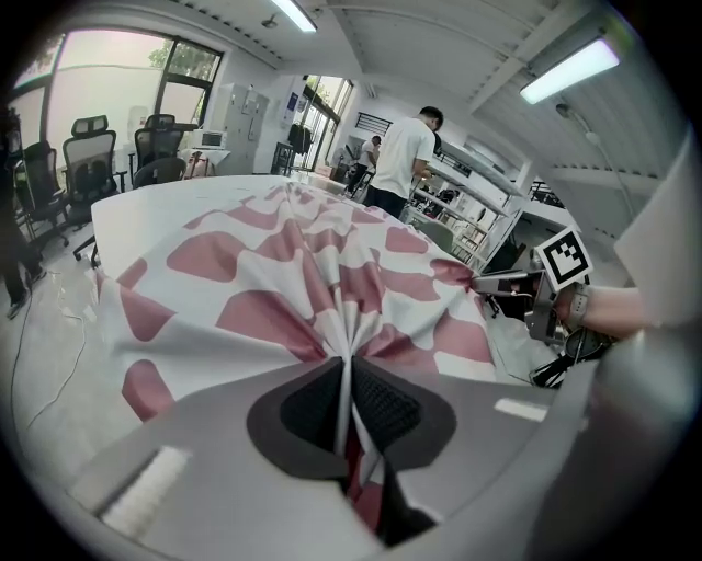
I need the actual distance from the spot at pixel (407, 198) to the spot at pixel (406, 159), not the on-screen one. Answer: ~0.32 m
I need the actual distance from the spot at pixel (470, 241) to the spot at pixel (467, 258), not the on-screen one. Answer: ~0.42 m
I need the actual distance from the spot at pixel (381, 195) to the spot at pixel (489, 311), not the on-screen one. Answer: ~2.61 m
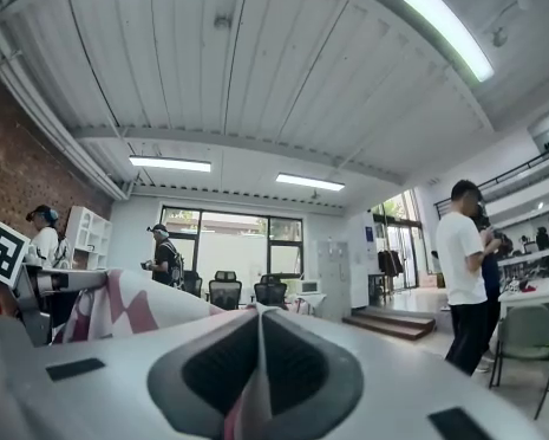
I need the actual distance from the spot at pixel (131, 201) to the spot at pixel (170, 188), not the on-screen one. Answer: ~1.01 m
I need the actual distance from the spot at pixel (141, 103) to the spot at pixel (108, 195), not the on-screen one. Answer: ~2.68 m
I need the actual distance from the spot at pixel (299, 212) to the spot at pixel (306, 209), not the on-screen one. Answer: ~0.23 m
